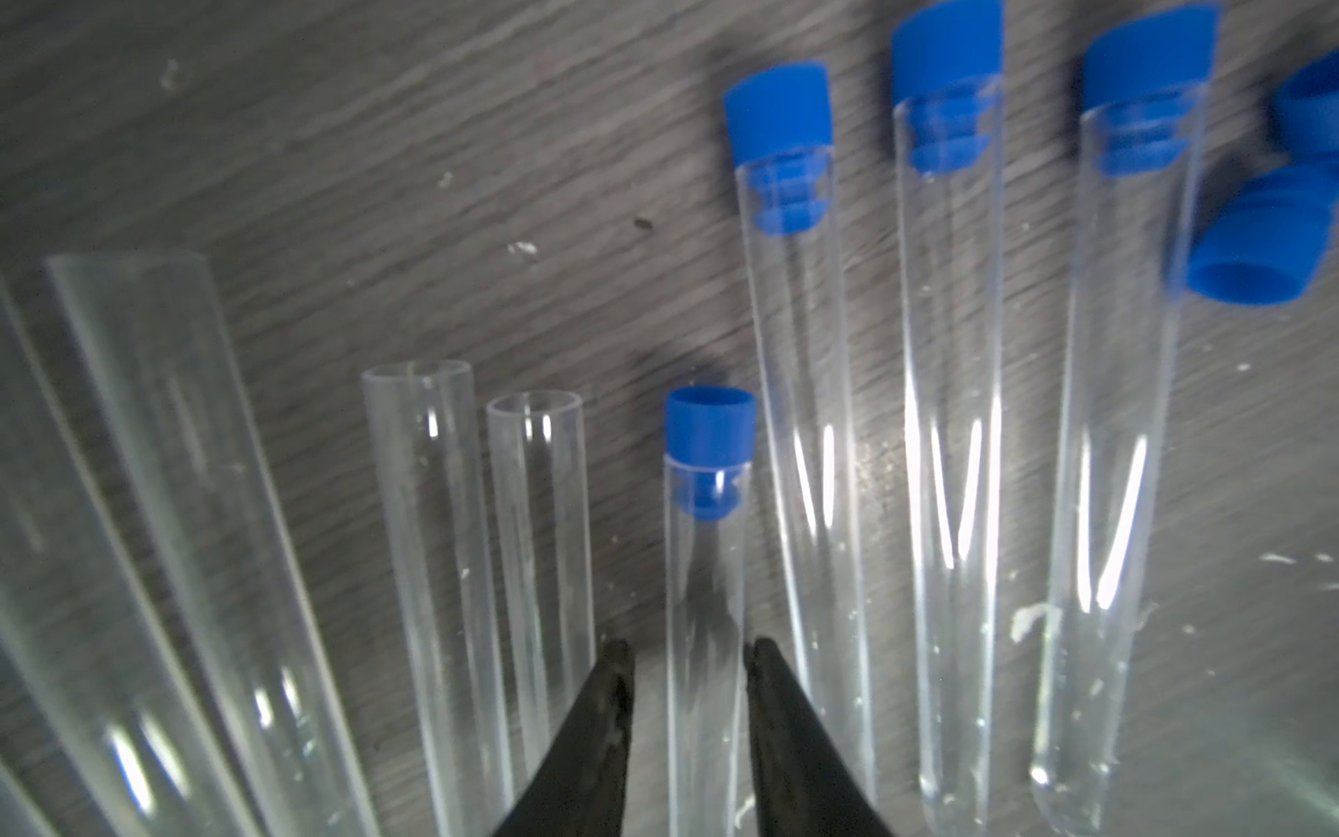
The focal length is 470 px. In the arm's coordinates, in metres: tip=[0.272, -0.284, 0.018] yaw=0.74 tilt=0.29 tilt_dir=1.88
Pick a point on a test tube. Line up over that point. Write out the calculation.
Test tube: at (778, 109)
Where the gripper would land: (675, 665)
Offset right in the picture: about 0.015 m
Offset up in the picture: about 0.095 m
Picture right, in the arm's axes = (cos(yaw), sin(yaw)) = (cos(0.74), sin(0.74)) = (0.738, 0.674)
Picture up, in the arm's axes = (-sin(yaw), cos(yaw)) = (-0.674, 0.738)
Move = offset right * picture right + offset up * picture up = 0.015 * (0.738, 0.674) + 0.095 * (-0.674, 0.738) = (-0.053, 0.080) m
Target = tip + move = (0.272, -0.284) + (-0.053, 0.080) = (0.219, -0.204) m
Distance to move = sqrt((-0.053)^2 + 0.080^2) = 0.096 m
Lined up already (within 0.02 m)? 0.096 >= 0.02, so no
